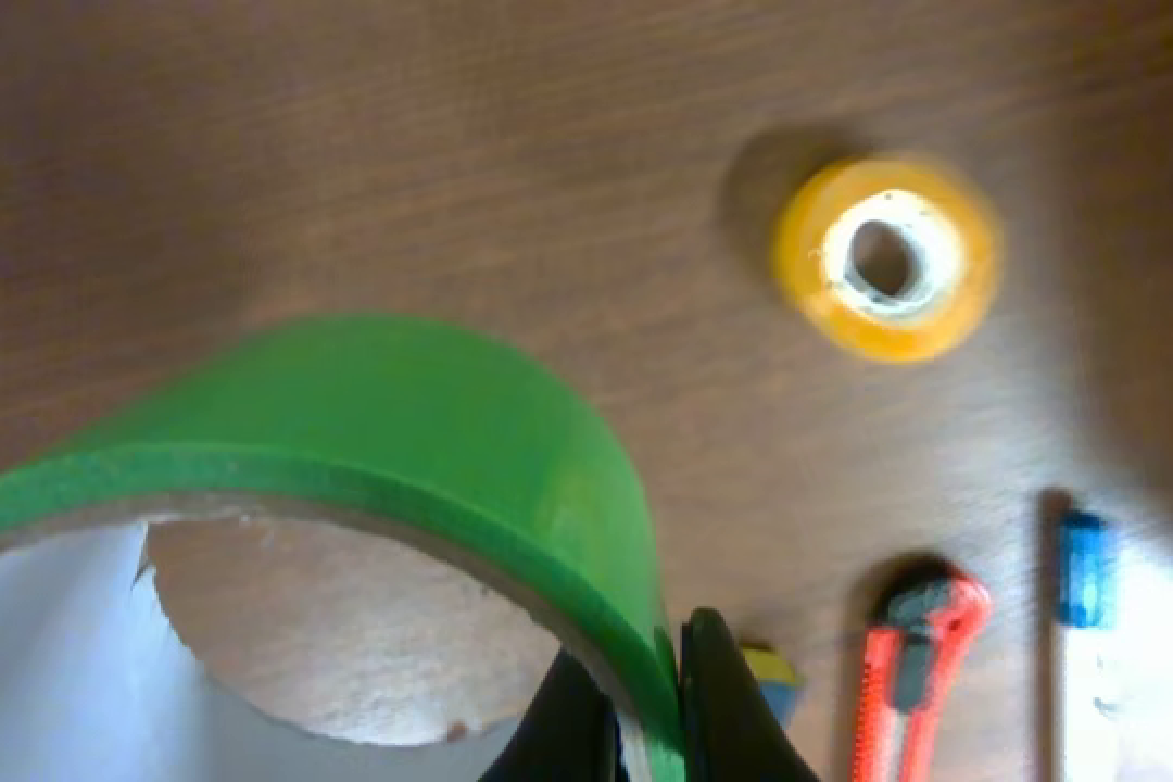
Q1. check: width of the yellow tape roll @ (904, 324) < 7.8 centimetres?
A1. Yes

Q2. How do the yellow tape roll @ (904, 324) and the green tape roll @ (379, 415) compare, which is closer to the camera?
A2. The green tape roll

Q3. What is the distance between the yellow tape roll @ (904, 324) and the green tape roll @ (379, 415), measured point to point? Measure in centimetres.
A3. Approx. 15.6 centimetres

